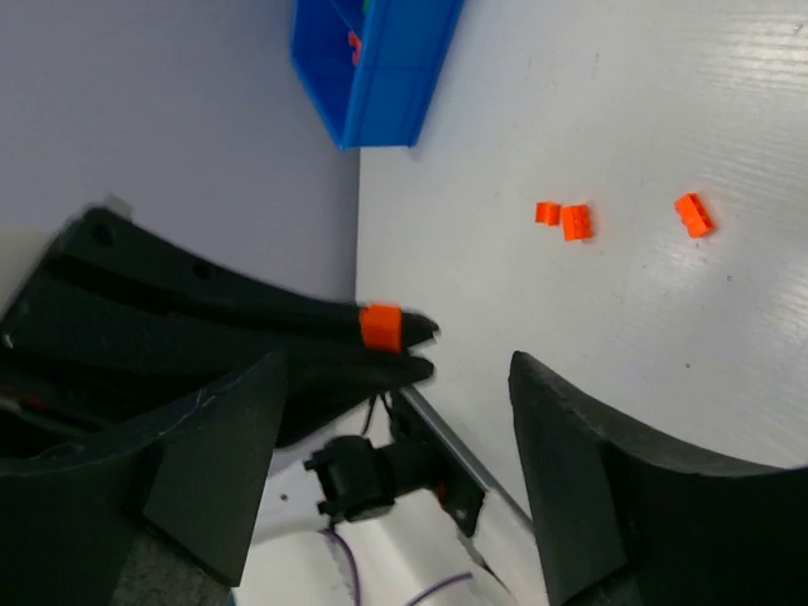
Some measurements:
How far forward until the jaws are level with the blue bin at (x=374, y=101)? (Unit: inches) It's 14.2 inches.
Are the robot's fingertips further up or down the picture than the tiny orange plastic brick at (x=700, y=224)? The robot's fingertips are further down in the picture.
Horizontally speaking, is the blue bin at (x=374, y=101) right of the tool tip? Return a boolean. false
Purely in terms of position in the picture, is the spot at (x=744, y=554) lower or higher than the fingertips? The spot at (x=744, y=554) is lower in the picture.
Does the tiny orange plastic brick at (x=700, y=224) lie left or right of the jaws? It's right for the tiny orange plastic brick at (x=700, y=224).
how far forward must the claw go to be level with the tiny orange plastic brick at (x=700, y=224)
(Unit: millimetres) 126 millimetres forward.
